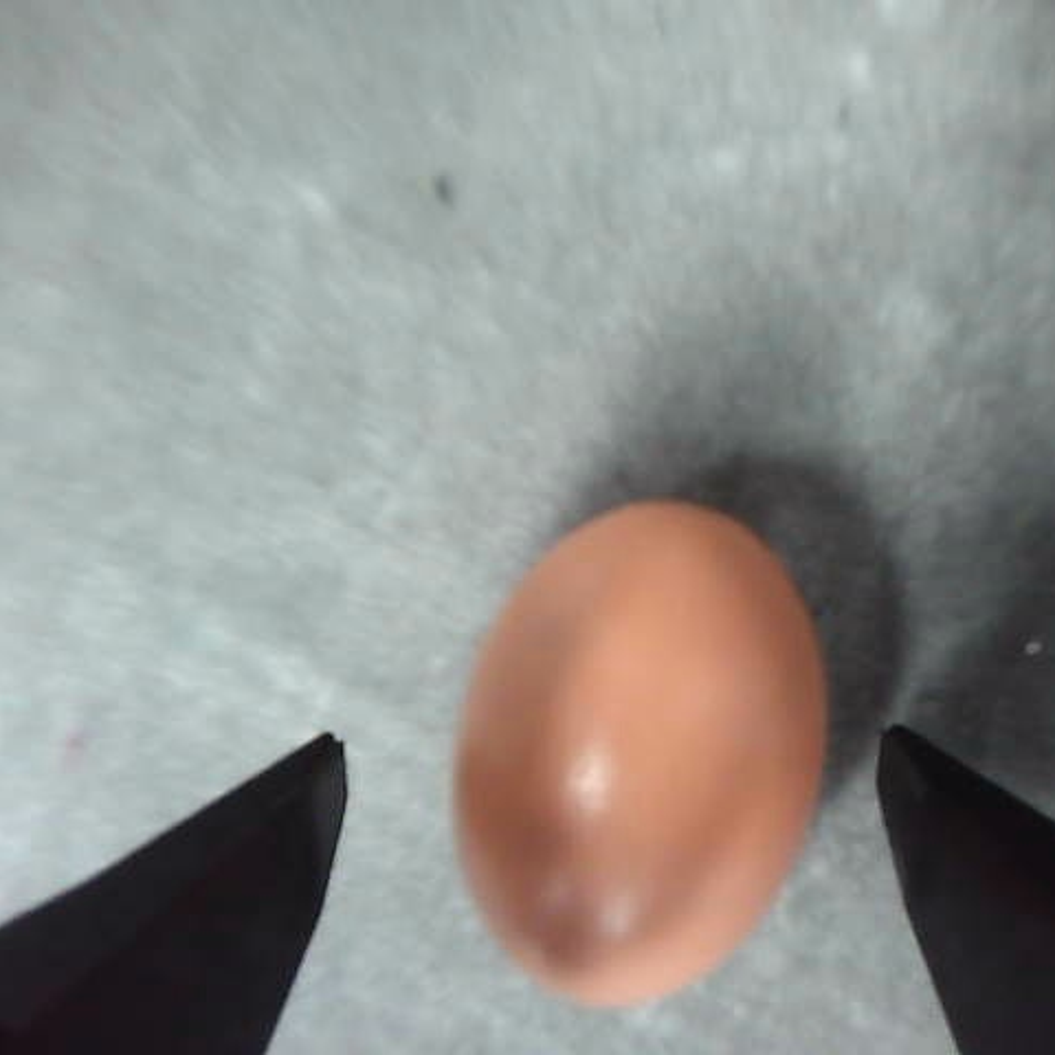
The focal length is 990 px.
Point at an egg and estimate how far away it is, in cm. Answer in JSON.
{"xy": [645, 735], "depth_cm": 10.3}
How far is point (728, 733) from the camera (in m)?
0.104
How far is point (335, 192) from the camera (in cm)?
15.4
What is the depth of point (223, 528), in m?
0.161
